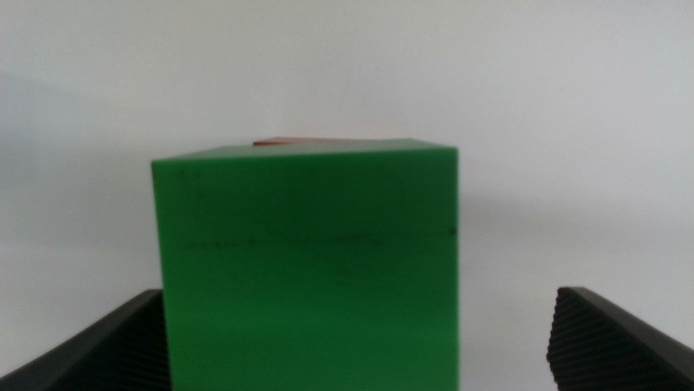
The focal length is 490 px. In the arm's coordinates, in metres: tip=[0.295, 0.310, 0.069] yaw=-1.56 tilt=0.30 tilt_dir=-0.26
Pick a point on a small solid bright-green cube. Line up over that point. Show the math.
Small solid bright-green cube: at (309, 227)
Spot straight below the gripper: (370, 330)
Gap right in the image ≈ -0.015 m
Gap up in the image ≈ 0.029 m
Image right, in the arm's axes = (cos(yaw), sin(yaw)) = (cos(-1.56), sin(-1.56)) = (0.011, -1.000)
Image up, in the arm's axes = (-sin(yaw), cos(yaw)) = (1.000, 0.011)
Move = gap right × image right + gap up × image up = -0.015 × (0.011, -1.000) + 0.029 × (1.000, 0.011) = (0.029, 0.015) m
Target = tip + move = (0.295, 0.310) + (0.029, 0.015) = (0.324, 0.325) m
Length of the move = √(0.029² + 0.015²) = 0.033 m
Lined up before moving (within 0.02 m)? 0.033 ≥ 0.02, so no
